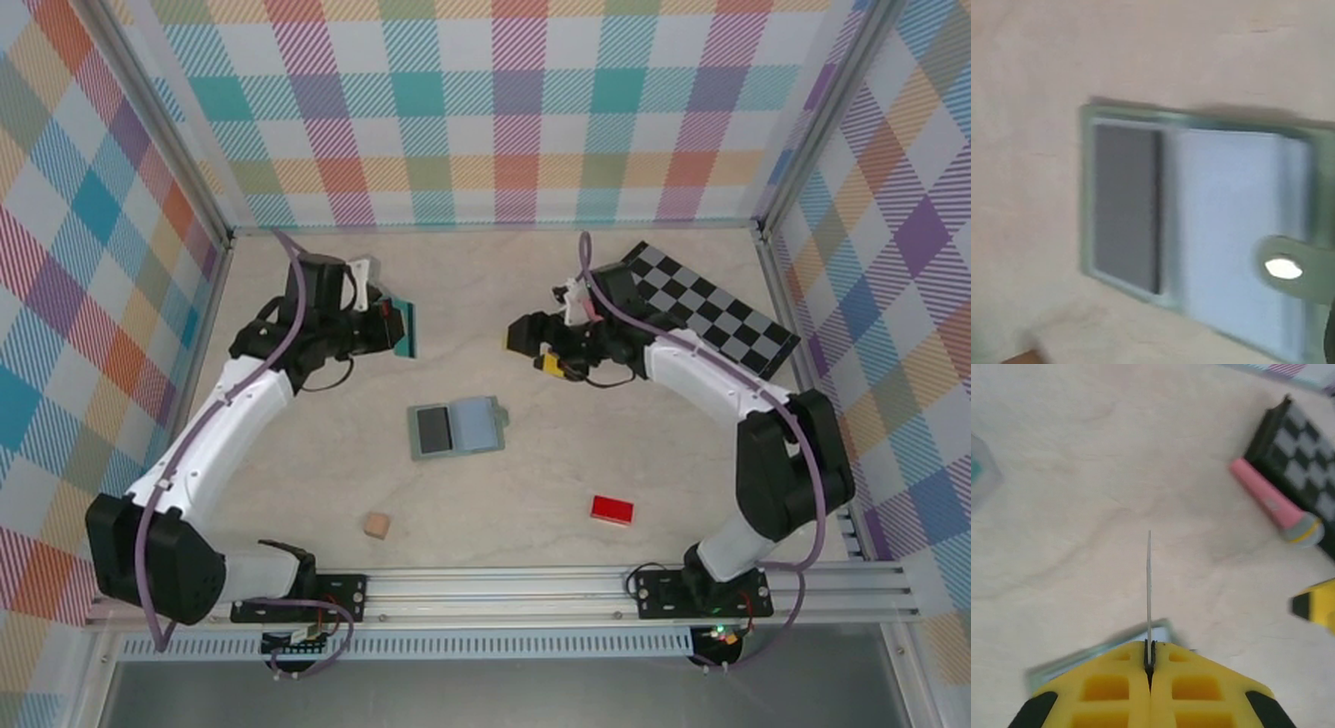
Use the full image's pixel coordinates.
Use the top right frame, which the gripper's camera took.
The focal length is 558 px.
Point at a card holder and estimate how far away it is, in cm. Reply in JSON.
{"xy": [1330, 150], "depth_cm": 21.7}
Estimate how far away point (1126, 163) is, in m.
0.300
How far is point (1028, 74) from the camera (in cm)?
38.7
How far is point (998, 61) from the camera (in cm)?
41.9
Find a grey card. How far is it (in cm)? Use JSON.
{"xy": [1127, 203], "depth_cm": 30.1}
